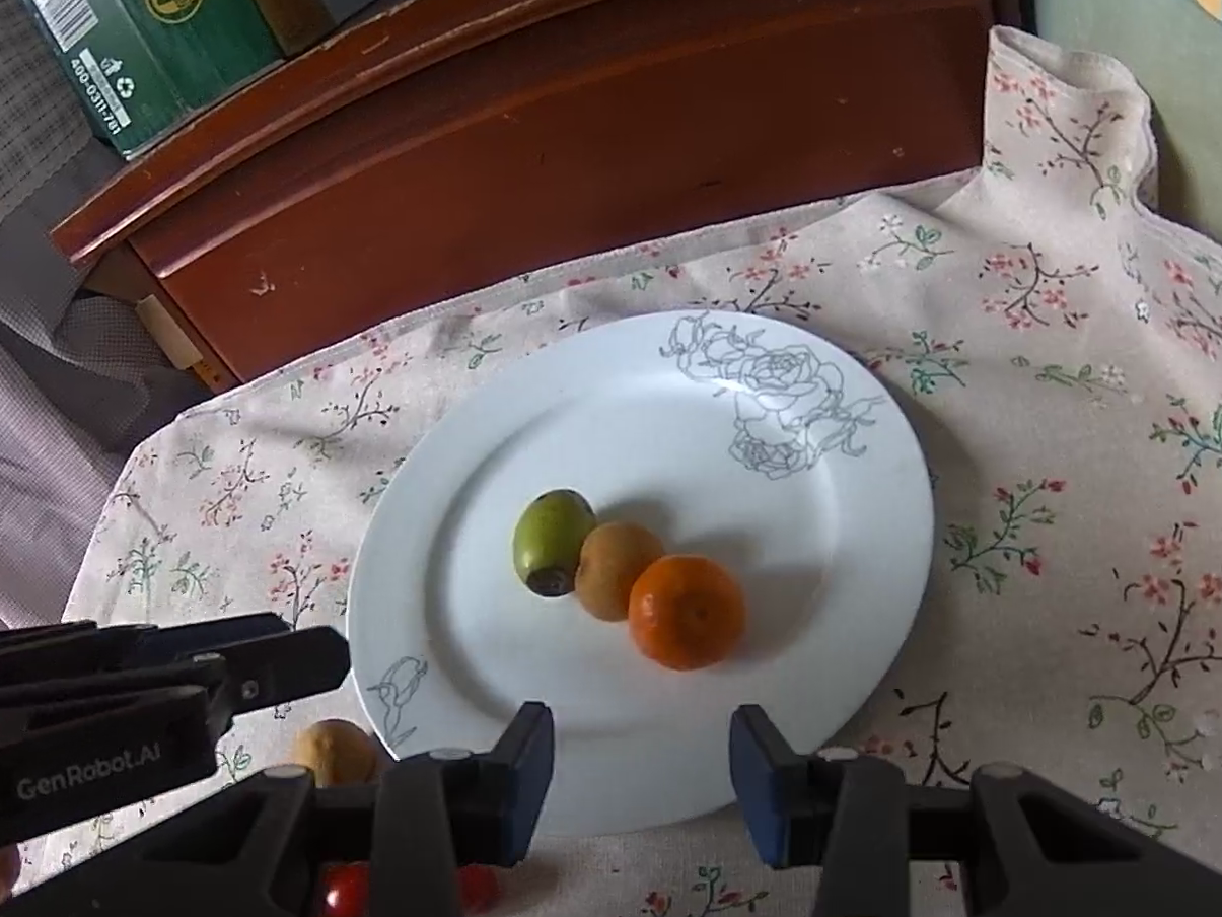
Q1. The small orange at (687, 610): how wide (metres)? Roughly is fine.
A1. 0.03 metres.

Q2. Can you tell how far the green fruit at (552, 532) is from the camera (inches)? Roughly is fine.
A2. 9 inches.

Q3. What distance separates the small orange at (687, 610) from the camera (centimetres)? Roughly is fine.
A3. 20 centimetres.

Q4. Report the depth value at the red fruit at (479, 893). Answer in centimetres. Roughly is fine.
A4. 19 centimetres.

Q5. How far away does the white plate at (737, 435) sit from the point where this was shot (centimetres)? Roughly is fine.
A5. 26 centimetres.

